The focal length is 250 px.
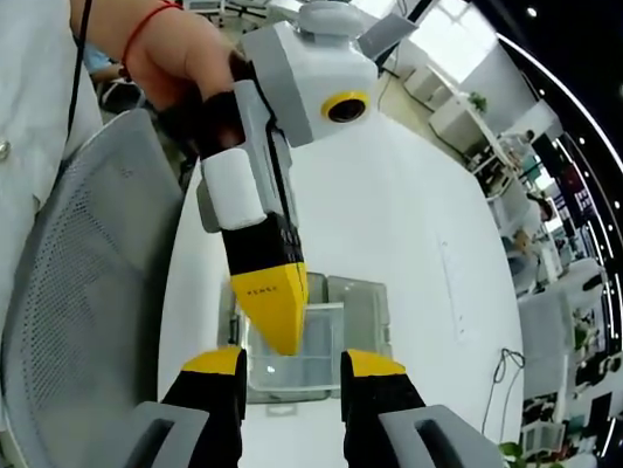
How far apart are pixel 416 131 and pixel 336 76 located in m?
3.425

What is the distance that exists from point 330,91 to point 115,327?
285 mm

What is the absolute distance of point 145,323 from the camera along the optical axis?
23.8 cm

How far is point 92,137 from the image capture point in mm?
145

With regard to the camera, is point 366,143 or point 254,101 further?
point 366,143

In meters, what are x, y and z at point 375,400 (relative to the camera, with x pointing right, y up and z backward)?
(0.021, -0.052, -0.064)

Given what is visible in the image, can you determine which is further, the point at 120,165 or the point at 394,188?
the point at 394,188

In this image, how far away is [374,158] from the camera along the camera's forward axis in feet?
1.976

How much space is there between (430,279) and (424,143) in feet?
2.019

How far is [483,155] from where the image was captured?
3283mm

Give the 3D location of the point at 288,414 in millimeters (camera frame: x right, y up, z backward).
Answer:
(-26, -230, -253)

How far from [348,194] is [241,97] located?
405 millimetres

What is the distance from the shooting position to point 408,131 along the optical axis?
0.832 m

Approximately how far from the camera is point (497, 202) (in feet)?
5.936

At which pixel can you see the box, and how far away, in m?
(358, 305), 0.347 m

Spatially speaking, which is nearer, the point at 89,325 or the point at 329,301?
the point at 89,325

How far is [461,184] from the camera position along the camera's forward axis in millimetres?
873

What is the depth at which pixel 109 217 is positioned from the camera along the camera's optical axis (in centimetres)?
18.5
